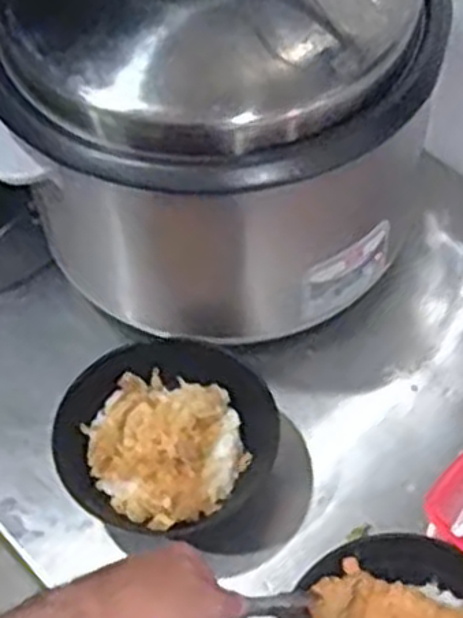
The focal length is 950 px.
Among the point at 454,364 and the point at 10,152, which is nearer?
the point at 10,152

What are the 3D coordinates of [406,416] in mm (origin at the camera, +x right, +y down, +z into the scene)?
(174, 107, 931)

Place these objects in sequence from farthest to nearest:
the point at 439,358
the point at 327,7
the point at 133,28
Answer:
the point at 439,358
the point at 327,7
the point at 133,28

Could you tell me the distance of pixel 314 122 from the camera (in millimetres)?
737

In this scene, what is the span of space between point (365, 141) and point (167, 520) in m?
0.334

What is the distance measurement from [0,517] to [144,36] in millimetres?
434

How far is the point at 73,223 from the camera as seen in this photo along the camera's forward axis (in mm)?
962

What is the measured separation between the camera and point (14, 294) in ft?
3.200

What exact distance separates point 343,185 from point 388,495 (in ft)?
0.969

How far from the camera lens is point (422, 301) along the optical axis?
3.152 ft

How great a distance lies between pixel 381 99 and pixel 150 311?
12.91 inches

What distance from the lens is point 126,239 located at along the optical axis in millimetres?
952

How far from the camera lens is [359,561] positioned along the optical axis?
28.33 inches

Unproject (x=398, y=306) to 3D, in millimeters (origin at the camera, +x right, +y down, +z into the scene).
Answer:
(169, -1, 963)

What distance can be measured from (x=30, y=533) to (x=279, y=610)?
27.4 cm

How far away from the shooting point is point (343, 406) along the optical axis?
3.096 ft

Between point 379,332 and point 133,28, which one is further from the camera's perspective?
point 379,332

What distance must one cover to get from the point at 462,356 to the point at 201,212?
0.292m

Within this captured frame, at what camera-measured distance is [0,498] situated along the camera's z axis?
0.869 metres

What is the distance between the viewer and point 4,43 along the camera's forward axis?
0.796 metres

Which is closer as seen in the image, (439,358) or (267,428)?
(267,428)

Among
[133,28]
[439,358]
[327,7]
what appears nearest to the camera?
[133,28]

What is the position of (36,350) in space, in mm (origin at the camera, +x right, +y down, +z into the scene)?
(-195, 44, 968)
